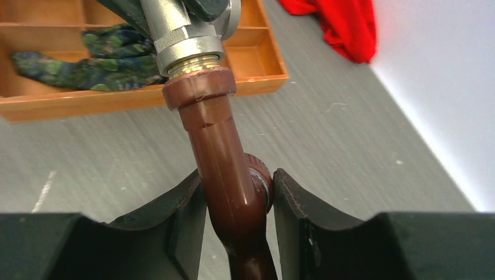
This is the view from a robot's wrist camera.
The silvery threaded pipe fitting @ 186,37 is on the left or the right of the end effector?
The lateral correction needed for the silvery threaded pipe fitting @ 186,37 is to the left.
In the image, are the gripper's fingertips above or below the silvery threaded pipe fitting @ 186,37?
In the image, the gripper's fingertips are below the silvery threaded pipe fitting @ 186,37.
